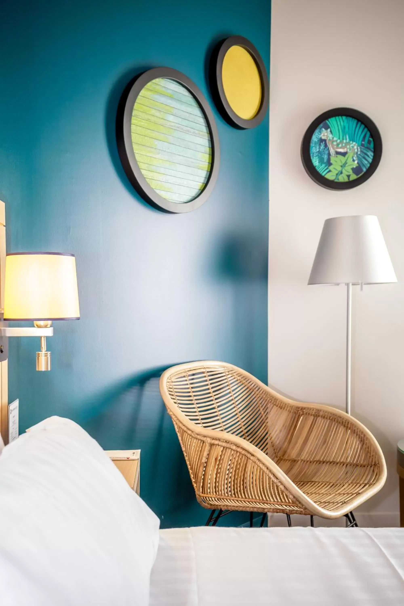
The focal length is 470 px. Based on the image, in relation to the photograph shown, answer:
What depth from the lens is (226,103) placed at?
213 cm

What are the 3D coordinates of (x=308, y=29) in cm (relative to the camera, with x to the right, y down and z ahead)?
(54, -138, 235)

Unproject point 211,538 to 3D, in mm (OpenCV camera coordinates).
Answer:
(21, 531, 1053)

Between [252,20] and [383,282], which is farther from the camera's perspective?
[252,20]

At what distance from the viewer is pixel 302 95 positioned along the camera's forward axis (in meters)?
2.35

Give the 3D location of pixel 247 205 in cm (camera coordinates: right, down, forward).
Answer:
(22, -47, 226)

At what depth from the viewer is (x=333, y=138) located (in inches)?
92.1

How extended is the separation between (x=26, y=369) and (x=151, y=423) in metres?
0.58

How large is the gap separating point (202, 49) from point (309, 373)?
1607 mm

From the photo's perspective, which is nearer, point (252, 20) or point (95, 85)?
point (95, 85)

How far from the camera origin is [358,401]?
2352mm

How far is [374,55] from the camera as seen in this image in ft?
7.70

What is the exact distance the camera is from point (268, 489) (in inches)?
59.6

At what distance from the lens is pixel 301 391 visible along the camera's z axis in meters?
2.37

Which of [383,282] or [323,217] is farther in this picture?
[323,217]

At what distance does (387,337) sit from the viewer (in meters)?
2.34

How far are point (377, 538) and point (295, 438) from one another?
38.4 inches

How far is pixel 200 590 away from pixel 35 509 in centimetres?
39

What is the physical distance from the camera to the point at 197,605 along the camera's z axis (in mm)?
809

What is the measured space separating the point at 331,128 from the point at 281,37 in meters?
0.52

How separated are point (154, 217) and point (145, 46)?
682 millimetres
